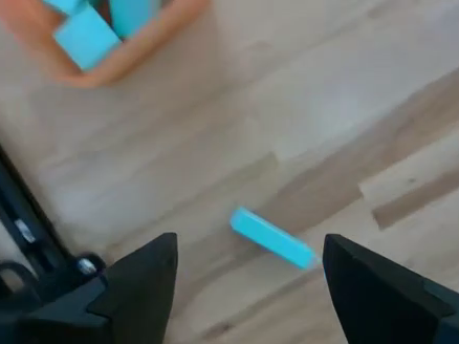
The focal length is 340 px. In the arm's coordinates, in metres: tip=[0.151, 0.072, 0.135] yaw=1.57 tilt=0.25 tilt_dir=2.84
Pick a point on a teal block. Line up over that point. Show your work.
Teal block: pixel (275, 238)
Spot straight below the gripper: (224, 194)
Gap right in the picture ≈ 0.034 m
Gap up in the picture ≈ -0.028 m
Picture right, in the arm's axes = (cos(yaw), sin(yaw)) = (cos(1.57), sin(1.57)) = (0.001, 1.000)
Picture up, in the arm's axes = (-sin(yaw), cos(yaw)) = (-1.000, 0.001)
Move = gap right × picture right + gap up × picture up = 0.034 × (0.001, 1.000) + (-0.028) × (-1.000, 0.001) = (0.028, 0.034) m
New position = tip + move = (0.151, 0.072) + (0.028, 0.034) = (0.179, 0.106) m
Length of the move = √(0.028² + 0.034²) = 0.044 m
Lined up before the move (within 0.02 m)? 0.044 ≥ 0.02, so no
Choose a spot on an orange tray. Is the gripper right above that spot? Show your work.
Orange tray: pixel (97, 30)
Spot straight below the gripper: (224, 194)
Gap right in the picture ≈ -0.081 m
Gap up in the picture ≈ 0.107 m
Picture right, in the arm's axes = (cos(yaw), sin(yaw)) = (cos(1.57), sin(1.57)) = (0.001, 1.000)
Picture up, in the arm's axes = (-sin(yaw), cos(yaw)) = (-1.000, 0.001)
Move = gap right × picture right + gap up × picture up = -0.081 × (0.001, 1.000) + 0.107 × (-1.000, 0.001) = (-0.107, -0.081) m
New position = tip + move = (0.151, 0.072) + (-0.107, -0.081) = (0.044, -0.009) m
Length of the move = √((-0.107)² + (-0.081)²) = 0.134 m
Lined up (within 0.02 m)? 0.134 ≥ 0.02, so no
